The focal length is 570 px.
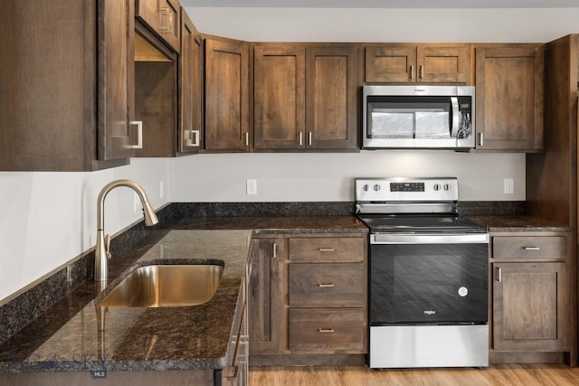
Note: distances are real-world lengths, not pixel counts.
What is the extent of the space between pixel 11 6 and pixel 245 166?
2826 mm

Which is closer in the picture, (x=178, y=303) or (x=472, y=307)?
(x=178, y=303)

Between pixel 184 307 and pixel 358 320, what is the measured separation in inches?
77.7

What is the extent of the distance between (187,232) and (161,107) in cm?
93

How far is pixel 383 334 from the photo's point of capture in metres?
3.48

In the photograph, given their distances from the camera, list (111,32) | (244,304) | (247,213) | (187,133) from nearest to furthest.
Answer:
1. (111,32)
2. (244,304)
3. (187,133)
4. (247,213)

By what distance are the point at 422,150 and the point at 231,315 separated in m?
2.79

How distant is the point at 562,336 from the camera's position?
3.54 meters

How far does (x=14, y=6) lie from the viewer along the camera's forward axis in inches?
52.7

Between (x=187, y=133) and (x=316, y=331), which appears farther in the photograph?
(x=316, y=331)

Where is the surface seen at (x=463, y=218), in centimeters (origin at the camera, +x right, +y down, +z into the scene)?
(118, 17, 386)

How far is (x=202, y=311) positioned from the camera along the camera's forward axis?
1692mm

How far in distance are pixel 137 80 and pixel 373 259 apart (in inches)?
69.1

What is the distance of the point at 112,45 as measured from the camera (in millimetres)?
1460

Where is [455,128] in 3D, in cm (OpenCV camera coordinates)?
(108, -42, 369)

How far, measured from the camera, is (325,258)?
11.5 ft

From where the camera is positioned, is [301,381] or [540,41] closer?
[301,381]

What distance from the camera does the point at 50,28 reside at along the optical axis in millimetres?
1354

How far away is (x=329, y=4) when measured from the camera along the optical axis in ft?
12.9

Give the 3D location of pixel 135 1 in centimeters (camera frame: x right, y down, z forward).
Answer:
(-47, -59, 174)

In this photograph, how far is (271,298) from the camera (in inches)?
138

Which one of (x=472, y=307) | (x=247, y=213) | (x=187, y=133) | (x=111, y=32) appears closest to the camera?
(x=111, y=32)

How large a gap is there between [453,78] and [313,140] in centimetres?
101
